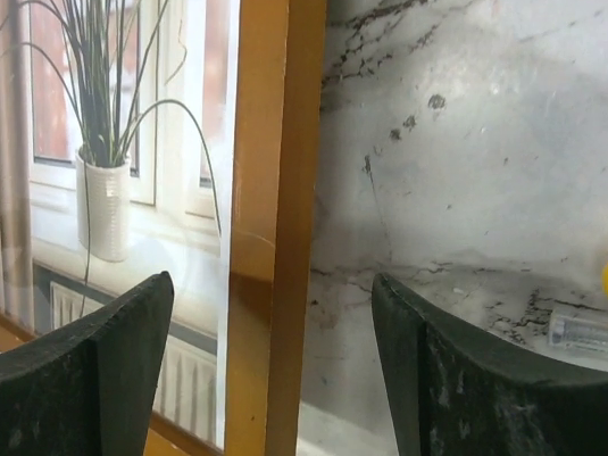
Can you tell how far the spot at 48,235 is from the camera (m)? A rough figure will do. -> 0.24
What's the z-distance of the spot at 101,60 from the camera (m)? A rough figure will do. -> 0.20
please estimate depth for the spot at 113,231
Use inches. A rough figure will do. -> 8
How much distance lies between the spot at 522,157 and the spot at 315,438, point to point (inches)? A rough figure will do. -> 6
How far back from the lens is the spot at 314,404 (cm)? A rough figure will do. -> 22
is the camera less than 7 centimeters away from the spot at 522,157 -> no
